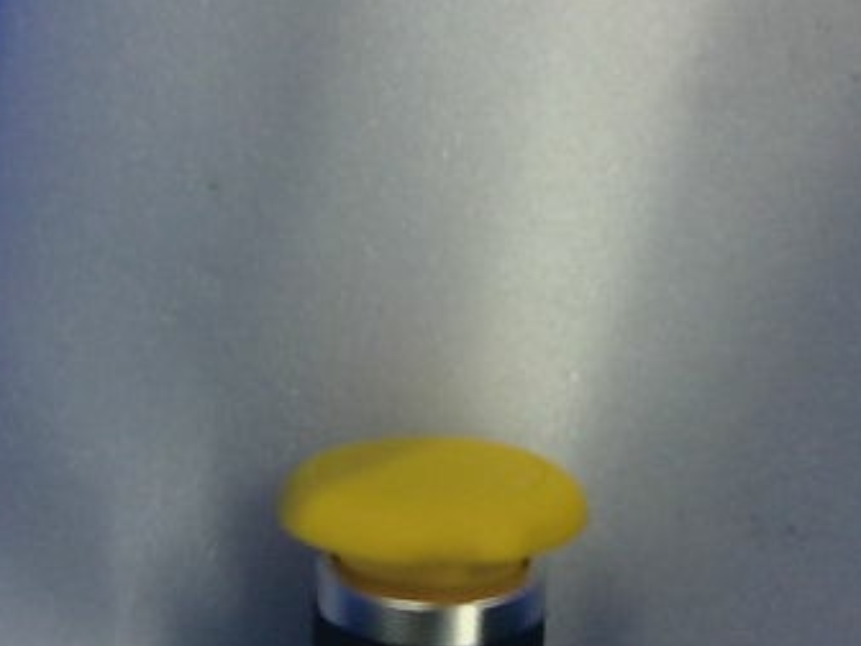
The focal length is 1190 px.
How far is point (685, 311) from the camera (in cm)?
17.0
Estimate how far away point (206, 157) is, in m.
0.167
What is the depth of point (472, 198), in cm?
16.8
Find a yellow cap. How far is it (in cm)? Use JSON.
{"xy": [424, 516], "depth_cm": 14.6}
